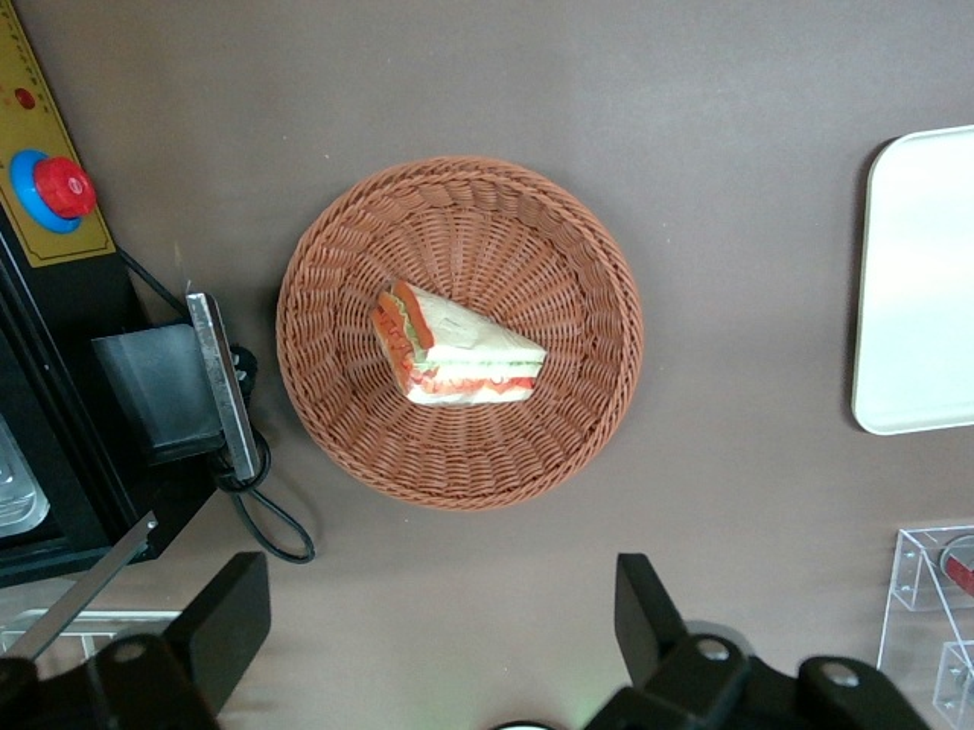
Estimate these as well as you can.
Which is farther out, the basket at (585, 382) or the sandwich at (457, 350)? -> the basket
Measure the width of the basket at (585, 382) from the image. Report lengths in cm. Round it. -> 29 cm
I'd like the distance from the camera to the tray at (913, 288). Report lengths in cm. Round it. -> 51 cm
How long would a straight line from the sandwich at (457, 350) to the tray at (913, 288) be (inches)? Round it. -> 16 in
